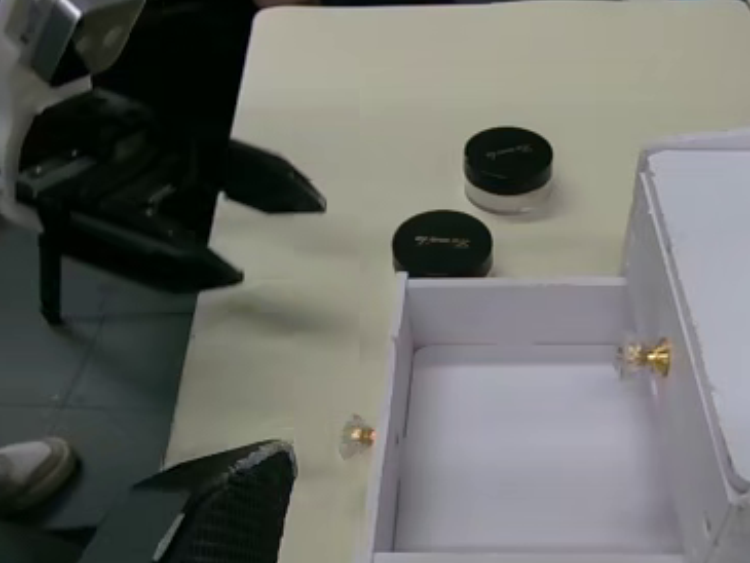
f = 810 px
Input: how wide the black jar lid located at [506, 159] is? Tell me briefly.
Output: Around 1.9 in across.
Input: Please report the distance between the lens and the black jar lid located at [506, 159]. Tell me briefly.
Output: Estimated at 18.1 in.
